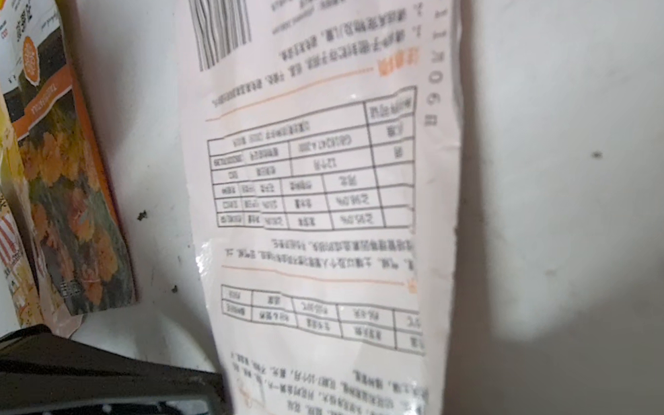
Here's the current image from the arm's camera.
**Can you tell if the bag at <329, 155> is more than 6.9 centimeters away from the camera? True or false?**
true

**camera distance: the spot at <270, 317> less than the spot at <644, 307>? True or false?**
false

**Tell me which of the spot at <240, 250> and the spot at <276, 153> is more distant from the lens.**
spot at <240, 250>

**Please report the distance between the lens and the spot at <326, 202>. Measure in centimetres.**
10.6

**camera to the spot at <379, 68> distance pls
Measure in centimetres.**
8.8

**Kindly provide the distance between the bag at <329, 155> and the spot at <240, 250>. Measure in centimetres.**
5.1

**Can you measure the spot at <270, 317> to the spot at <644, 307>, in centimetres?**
9.7

